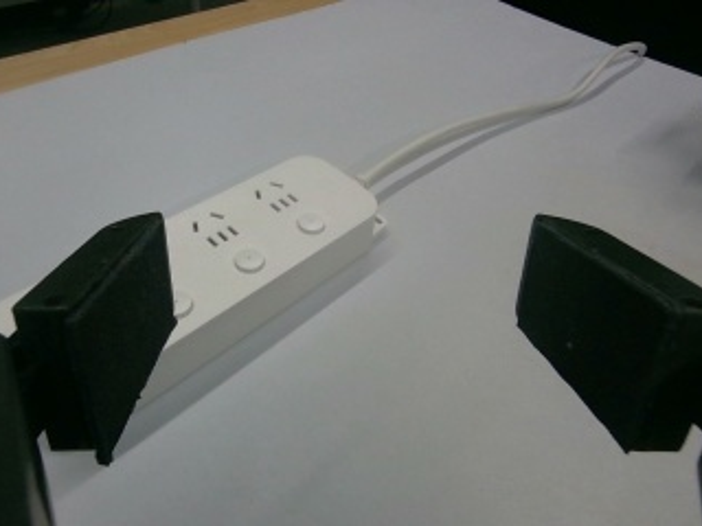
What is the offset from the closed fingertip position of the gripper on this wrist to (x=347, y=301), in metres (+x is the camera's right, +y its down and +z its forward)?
(-0.003, 0.019, 0.154)

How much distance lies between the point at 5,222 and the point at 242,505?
0.219 metres

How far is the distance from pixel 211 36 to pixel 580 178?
0.367 metres

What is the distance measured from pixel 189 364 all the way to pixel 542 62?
1.586 ft

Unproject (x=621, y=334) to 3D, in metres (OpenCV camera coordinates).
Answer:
(0.045, 0.012, 0.083)

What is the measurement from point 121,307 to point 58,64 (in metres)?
0.462

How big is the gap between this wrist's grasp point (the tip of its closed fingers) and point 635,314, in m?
0.055

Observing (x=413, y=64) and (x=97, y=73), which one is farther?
(x=413, y=64)

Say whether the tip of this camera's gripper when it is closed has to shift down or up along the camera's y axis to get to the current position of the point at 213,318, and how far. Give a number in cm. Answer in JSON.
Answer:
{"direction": "down", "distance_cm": 2.3}

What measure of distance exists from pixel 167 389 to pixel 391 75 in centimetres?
36.0

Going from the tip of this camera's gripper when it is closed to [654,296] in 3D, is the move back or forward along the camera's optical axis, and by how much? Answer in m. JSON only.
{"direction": "back", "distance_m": 0.035}

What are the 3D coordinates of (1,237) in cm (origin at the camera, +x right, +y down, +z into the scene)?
(-20.4, -1.5, 26.0)

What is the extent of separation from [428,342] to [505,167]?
0.183 metres

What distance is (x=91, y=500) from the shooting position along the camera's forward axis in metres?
0.180

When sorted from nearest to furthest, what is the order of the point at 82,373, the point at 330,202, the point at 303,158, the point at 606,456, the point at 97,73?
the point at 82,373
the point at 606,456
the point at 330,202
the point at 303,158
the point at 97,73

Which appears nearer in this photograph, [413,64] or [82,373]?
[82,373]

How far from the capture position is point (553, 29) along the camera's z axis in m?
0.586

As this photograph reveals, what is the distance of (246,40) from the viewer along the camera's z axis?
47.4 centimetres

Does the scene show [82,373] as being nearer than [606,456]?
Yes

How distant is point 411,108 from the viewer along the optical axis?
41.9 centimetres

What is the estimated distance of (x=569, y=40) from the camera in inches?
22.25

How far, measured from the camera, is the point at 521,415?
23.3 cm

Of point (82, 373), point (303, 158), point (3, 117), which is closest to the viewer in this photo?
point (82, 373)

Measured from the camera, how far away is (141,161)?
12.69 inches

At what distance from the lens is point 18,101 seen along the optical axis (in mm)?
350

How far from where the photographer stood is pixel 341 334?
0.821 feet

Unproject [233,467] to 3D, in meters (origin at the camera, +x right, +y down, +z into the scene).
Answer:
(-0.050, 0.086, 0.197)
